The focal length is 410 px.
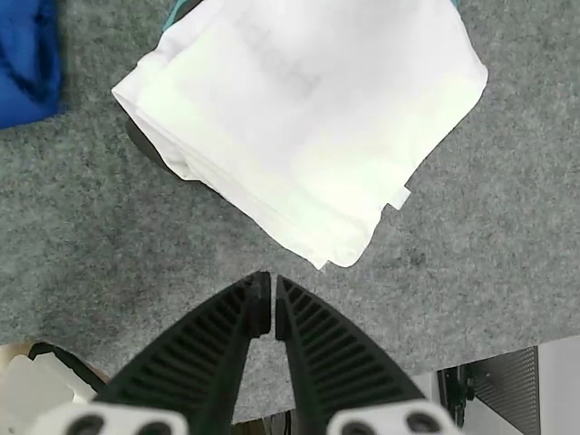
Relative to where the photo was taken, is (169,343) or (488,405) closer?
(169,343)

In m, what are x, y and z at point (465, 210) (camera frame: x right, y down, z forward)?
(0.131, -0.006, 0.322)

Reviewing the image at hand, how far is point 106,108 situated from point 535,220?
333 millimetres

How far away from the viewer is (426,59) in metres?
0.216

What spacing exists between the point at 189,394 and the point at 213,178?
0.132m

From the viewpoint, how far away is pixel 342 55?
0.205m

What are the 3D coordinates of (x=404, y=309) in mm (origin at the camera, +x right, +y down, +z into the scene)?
(84, 73, 325)

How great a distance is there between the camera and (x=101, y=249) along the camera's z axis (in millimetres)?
254

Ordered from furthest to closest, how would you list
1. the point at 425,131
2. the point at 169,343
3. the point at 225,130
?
the point at 425,131
the point at 225,130
the point at 169,343

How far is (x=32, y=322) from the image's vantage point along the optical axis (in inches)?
9.87

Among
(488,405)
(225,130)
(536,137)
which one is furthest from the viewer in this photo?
(488,405)

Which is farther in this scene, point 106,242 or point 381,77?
point 106,242

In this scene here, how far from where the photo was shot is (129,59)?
0.238 m

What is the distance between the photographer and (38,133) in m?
0.233

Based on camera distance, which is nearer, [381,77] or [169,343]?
[169,343]

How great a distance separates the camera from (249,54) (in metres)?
0.196

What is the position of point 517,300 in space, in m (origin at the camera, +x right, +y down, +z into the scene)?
(0.189, 0.071, 0.354)

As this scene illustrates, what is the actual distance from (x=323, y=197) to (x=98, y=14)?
0.163 m

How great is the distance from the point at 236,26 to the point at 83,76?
0.102m

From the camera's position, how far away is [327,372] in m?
0.091

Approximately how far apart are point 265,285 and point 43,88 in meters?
0.181

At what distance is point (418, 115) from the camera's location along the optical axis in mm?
221
